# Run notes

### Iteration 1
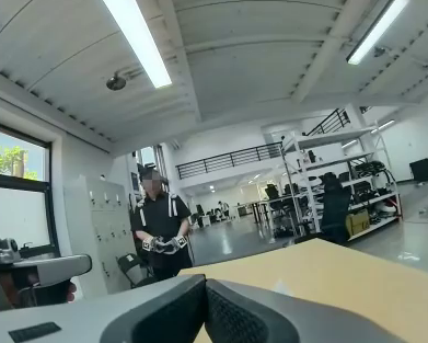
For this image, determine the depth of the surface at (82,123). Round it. Approximately 2.2 m.

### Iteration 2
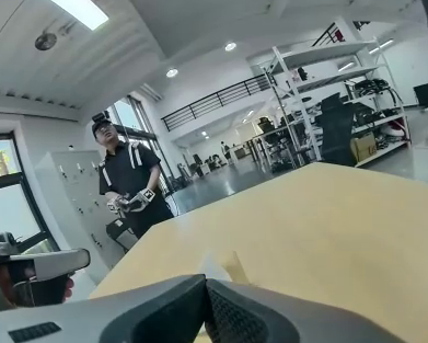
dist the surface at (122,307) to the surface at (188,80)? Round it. Just about 6.0 m.
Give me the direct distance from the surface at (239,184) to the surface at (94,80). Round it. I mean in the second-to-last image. That's roughly 4.3 m.
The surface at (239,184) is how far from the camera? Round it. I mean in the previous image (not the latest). Estimated at 5.1 m.
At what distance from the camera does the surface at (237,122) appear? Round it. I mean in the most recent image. Estimated at 5.0 m.
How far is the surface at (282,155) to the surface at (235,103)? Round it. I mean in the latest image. I get 2.1 m.
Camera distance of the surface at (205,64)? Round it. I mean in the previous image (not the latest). Looks like 2.0 m.
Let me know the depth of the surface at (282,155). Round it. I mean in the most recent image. Somewhere near 4.4 m.
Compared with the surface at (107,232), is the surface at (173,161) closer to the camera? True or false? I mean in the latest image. False.
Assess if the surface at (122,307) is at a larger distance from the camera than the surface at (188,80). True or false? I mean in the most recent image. False.
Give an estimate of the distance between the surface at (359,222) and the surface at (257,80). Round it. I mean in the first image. Looks like 2.8 m.
